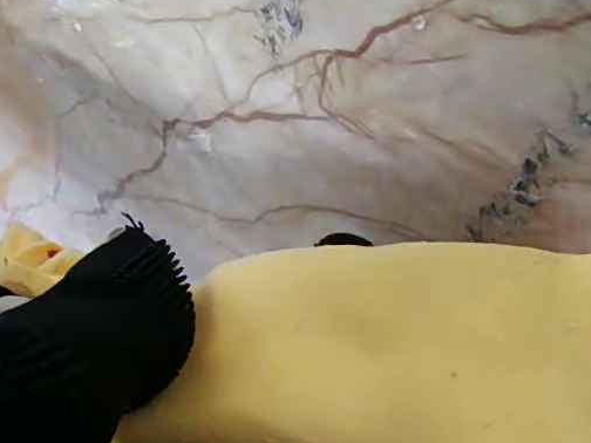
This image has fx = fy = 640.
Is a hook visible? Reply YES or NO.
NO.
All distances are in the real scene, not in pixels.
Give me the direct distance from point 354,148 to point 463,129.
1.1 in.
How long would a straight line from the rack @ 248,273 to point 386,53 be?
No rack visible.
Locate a yellow cloth with one point.
445,394
